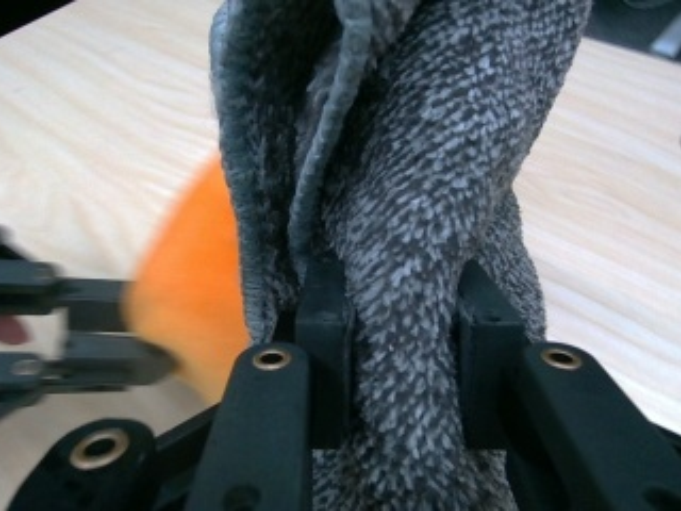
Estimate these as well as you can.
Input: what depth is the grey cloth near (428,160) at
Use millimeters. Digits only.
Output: 75
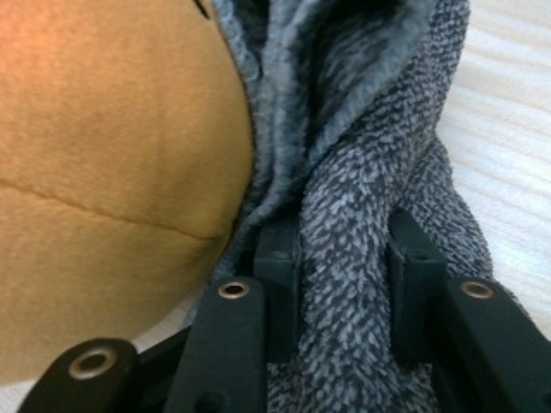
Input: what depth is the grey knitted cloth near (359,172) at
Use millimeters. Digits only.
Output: 79
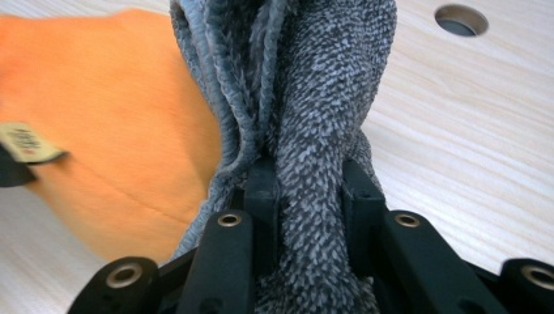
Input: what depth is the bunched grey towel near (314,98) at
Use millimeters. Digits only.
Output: 84
